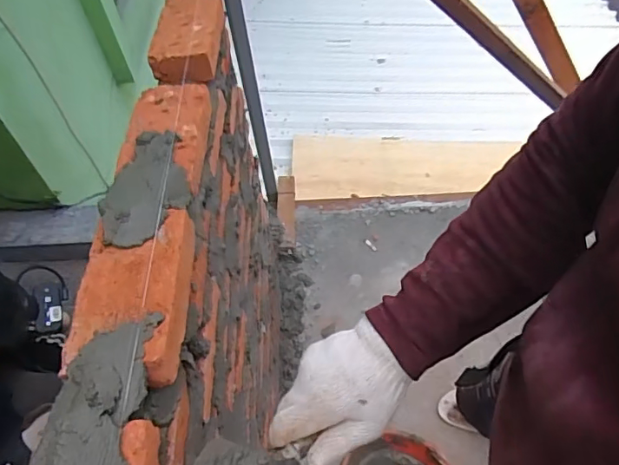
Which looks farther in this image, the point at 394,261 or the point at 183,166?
the point at 394,261

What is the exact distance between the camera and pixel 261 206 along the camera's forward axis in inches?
47.82

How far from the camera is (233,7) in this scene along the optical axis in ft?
3.805

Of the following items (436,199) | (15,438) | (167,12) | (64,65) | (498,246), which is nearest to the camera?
(498,246)

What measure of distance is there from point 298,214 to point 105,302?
114.4 centimetres

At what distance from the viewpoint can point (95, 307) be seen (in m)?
0.513

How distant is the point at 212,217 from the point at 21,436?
798mm

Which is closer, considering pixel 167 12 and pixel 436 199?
pixel 167 12

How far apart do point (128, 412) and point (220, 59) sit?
0.620 m

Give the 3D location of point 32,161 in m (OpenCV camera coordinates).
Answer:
(-0.830, -0.212, 1.477)

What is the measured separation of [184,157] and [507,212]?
0.399 meters

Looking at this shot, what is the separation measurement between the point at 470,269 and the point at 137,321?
12.37 inches

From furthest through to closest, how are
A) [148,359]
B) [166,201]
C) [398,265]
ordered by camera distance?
[398,265]
[166,201]
[148,359]

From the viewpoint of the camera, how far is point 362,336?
46.2cm

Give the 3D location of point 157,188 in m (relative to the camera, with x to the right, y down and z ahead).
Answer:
(-0.181, -0.052, 0.594)

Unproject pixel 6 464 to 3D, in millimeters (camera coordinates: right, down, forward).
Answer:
(-657, 503, 1060)

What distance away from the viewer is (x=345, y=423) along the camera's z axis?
0.434 metres

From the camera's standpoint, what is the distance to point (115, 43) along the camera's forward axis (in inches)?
79.45

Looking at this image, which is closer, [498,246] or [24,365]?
[498,246]

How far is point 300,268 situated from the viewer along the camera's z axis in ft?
5.043

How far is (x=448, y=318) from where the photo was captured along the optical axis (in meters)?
0.431

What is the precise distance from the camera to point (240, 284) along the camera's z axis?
97.4cm

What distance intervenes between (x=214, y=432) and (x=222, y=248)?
0.262 meters
